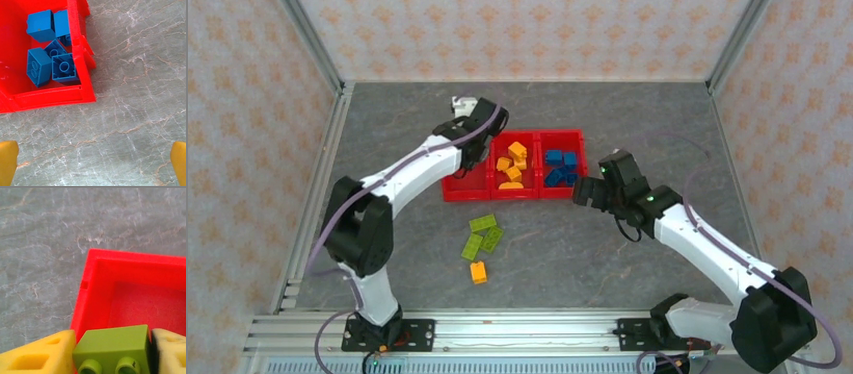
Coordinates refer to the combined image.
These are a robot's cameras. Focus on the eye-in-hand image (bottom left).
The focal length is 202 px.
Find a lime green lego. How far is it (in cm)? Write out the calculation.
Pixel: (112, 354)
Edge pixels: (74, 361), (149, 356)
Span in the image = √((149 − 74)² + (361 − 356)²) = 75 px
Physical span ≈ 3.1 cm
Depth = focal length × physical span / span in the image = 202 × 3.1 / 75 = 8.3 cm
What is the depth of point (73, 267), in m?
0.273
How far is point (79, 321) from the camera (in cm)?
16.5
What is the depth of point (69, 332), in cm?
8.7
